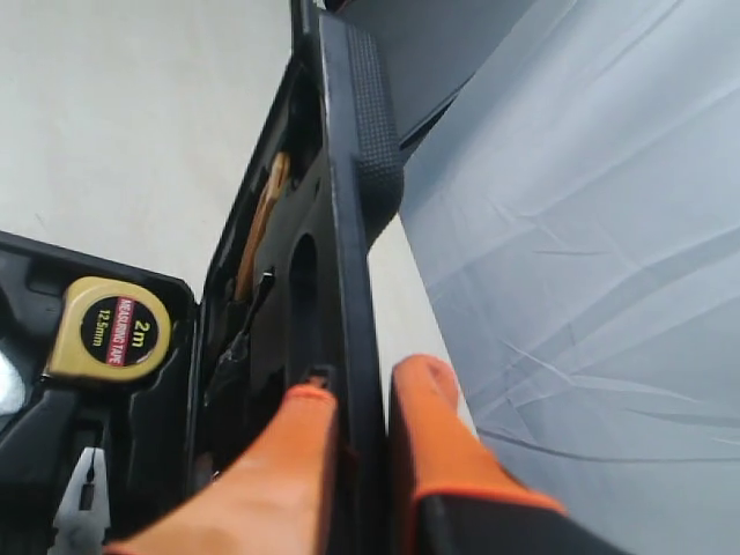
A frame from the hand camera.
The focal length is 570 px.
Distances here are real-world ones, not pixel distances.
The spot at (724, 209) lies at a distance from the spot at (550, 239) of about 15.0 centimetres.
Looking through the camera, the spot at (454, 354) is about 64.1 centimetres away.
Depth-wise, of the spot at (295, 495) and the spot at (439, 266), the nearer is the spot at (295, 495).
By my estimate, the spot at (550, 239) is 56.0 centimetres from the camera.
The distance from the camera to the spot at (216, 150) is 46.6 centimetres.
The spot at (606, 379) is at a depth of 51.8 centimetres.
The camera is separated from the spot at (724, 209) by 45.1 centimetres.
